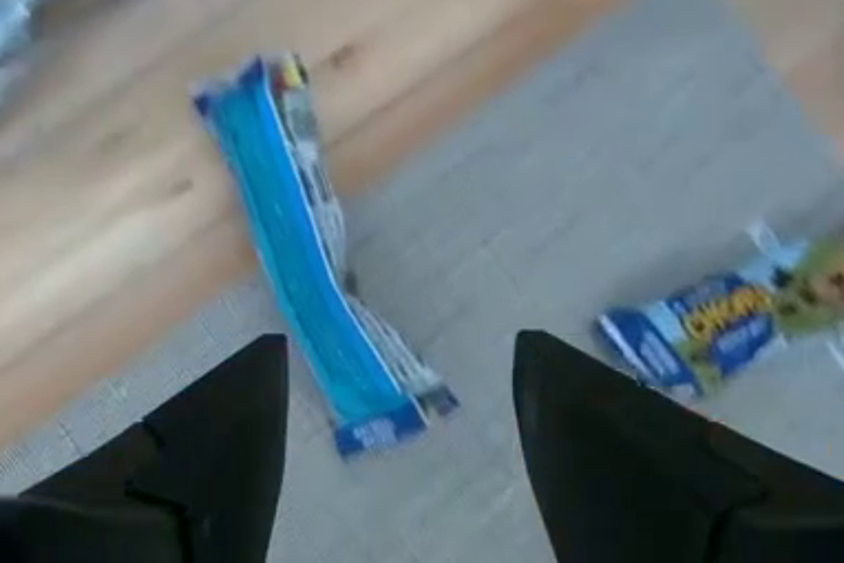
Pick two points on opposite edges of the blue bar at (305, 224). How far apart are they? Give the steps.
Physical span ≈ 13.3 cm
Opposite edges: (234, 71), (404, 438)
Span in pixels = √((404 − 234)² + (438 − 71)²) = 404 px
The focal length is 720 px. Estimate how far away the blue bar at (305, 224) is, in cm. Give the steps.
Depth = focal length × physical span / span in pixels = 720 × 13.3 / 404 = 23.7 cm
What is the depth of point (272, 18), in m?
0.259
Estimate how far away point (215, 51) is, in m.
0.254
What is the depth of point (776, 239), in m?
0.276
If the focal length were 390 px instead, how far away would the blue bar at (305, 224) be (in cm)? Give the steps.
Depth = focal length × physical span / span in pixels = 390 × 13.3 / 404 = 12.8 cm
